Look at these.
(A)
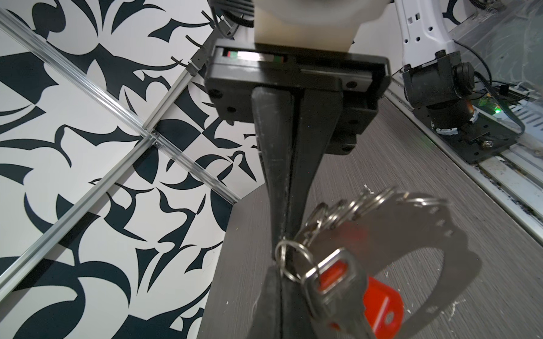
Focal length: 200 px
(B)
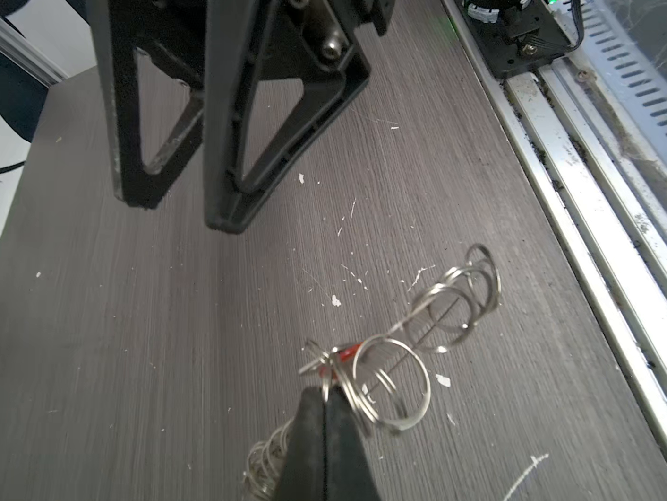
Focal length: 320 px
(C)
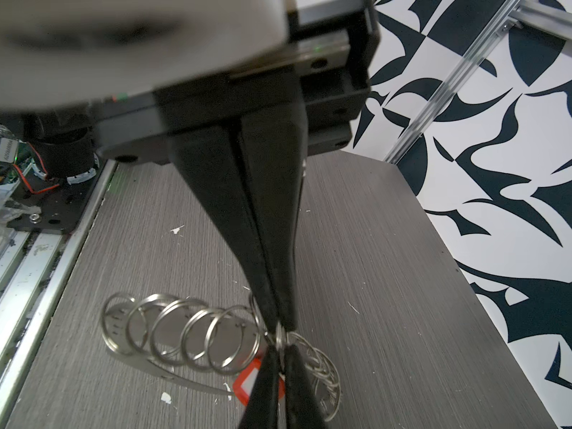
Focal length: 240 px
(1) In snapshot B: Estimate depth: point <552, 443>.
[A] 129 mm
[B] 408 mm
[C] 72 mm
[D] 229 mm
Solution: D
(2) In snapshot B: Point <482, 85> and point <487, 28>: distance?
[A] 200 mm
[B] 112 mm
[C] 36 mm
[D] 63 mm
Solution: D
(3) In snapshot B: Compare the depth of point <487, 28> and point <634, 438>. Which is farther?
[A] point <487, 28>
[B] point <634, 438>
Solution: A
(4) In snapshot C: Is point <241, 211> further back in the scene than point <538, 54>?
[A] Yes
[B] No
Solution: B
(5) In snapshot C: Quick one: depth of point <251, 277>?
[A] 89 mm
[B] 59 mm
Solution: A
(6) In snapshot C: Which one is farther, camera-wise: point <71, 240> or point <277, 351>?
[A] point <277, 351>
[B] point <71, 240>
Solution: B
